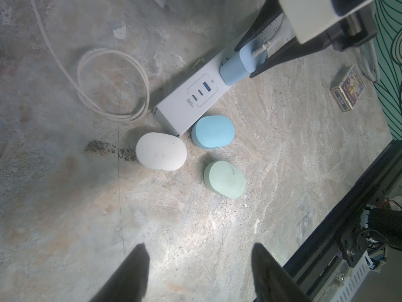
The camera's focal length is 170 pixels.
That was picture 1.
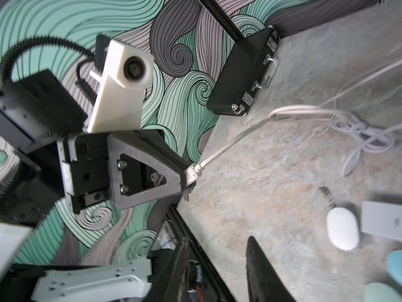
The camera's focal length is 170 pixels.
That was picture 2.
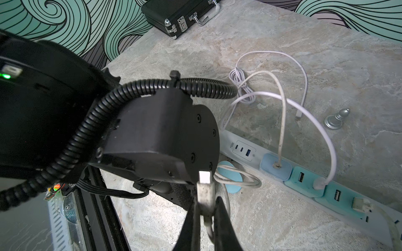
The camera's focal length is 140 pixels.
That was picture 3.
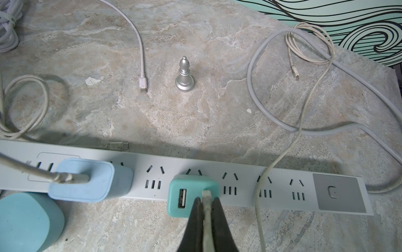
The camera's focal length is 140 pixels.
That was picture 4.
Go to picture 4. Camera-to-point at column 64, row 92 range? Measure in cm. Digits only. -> 19.6
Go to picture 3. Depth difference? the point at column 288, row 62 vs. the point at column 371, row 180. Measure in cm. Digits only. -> 13.0
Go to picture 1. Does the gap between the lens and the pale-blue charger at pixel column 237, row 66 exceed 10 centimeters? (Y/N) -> Y
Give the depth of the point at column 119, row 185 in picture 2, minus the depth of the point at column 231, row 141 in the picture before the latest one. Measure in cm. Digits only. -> -13.5
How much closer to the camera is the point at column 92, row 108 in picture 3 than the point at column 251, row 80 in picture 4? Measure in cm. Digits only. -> 15.3
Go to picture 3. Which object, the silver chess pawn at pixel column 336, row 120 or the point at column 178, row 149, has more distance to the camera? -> silver chess pawn at pixel column 336, row 120
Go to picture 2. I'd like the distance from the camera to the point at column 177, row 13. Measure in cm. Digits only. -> 60.1
